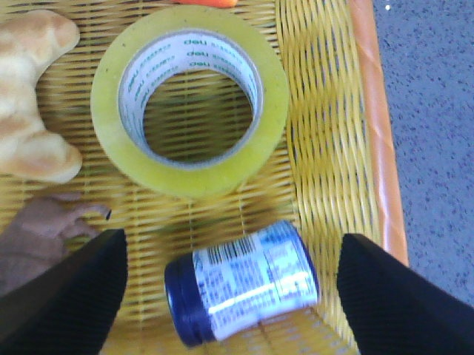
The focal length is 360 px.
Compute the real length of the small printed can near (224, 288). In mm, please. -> 78mm.
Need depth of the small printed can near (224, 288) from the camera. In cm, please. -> 19.2cm.
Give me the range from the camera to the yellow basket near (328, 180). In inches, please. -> 8.7in.
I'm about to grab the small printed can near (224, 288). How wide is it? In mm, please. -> 45mm.
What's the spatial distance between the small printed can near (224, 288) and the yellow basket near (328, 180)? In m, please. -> 0.088m.
